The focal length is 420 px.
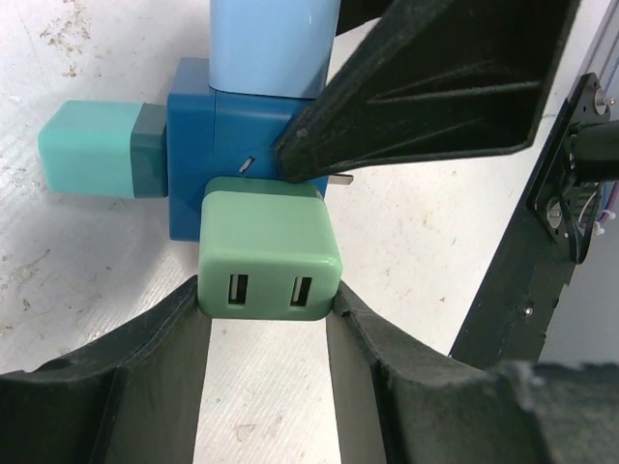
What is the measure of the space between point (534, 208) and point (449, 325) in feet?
0.521

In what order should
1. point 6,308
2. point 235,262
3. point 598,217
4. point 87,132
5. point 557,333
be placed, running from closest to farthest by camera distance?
1. point 235,262
2. point 87,132
3. point 6,308
4. point 557,333
5. point 598,217

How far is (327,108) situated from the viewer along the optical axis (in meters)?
0.128

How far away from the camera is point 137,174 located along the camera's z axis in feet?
0.492

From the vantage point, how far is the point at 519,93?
0.129 metres

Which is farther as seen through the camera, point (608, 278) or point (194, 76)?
point (608, 278)

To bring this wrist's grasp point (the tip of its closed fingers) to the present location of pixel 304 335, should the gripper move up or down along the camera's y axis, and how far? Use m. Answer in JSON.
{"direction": "down", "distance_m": 0.049}

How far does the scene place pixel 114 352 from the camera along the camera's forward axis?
0.261 feet

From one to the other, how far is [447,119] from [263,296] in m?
0.082

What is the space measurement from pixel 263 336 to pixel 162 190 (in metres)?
0.130

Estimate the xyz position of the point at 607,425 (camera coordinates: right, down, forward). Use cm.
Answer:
(2.2, 1.4, 3.2)

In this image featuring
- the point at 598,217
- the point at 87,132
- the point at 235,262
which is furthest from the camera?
the point at 598,217

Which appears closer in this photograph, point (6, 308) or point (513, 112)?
point (513, 112)

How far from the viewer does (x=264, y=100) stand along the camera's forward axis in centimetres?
13.5

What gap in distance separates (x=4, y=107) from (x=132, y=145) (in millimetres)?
80

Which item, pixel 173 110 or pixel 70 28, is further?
pixel 70 28

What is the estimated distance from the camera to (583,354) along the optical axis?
20.33 inches

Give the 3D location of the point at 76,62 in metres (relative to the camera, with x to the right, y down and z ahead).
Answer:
(-0.110, -0.080, 0.190)

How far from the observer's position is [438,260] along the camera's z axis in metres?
0.351

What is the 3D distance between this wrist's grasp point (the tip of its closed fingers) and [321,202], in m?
0.035

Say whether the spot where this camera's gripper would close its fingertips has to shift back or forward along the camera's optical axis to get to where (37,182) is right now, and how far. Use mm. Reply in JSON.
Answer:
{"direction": "forward", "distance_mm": 33}

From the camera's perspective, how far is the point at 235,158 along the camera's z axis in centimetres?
14.1

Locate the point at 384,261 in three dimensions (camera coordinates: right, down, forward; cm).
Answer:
(5.5, 2.2, 31.4)

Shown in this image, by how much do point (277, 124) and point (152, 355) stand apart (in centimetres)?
8.3

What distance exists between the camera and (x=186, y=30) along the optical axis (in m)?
0.221

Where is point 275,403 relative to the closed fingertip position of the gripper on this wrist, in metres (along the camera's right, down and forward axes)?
(-0.007, 0.089, 0.112)

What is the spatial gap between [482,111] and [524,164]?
12.92 inches
